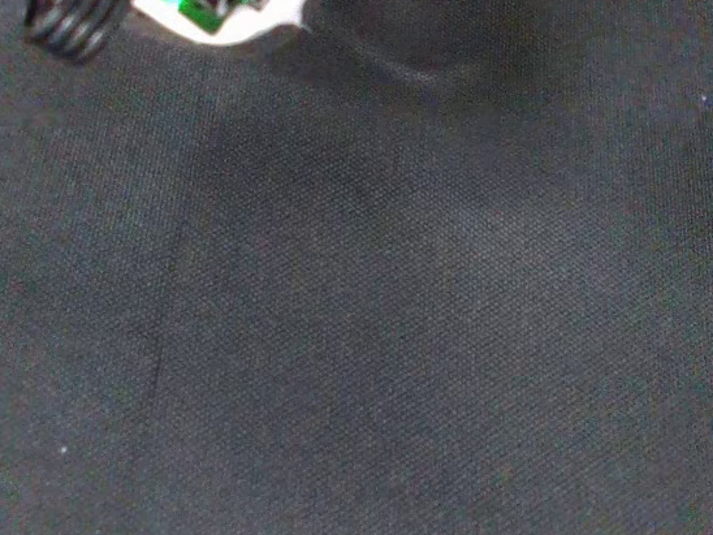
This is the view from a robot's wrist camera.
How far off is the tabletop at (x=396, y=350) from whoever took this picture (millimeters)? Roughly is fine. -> 130 mm
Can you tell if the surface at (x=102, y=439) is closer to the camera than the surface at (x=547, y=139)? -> yep
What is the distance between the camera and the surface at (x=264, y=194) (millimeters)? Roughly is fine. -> 138 mm
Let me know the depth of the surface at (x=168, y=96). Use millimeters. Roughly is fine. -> 142 mm
